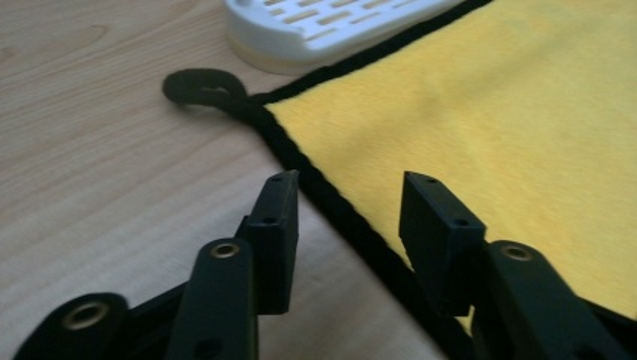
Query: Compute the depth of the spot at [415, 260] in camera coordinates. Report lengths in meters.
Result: Maybe 0.09 m.
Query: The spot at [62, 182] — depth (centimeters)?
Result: It's 12 cm away.
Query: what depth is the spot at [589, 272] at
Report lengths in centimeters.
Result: Maybe 13 cm.
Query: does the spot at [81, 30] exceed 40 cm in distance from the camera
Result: no
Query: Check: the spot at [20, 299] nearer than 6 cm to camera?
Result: no
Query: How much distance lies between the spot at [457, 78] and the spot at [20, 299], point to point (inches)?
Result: Looks like 8 in.
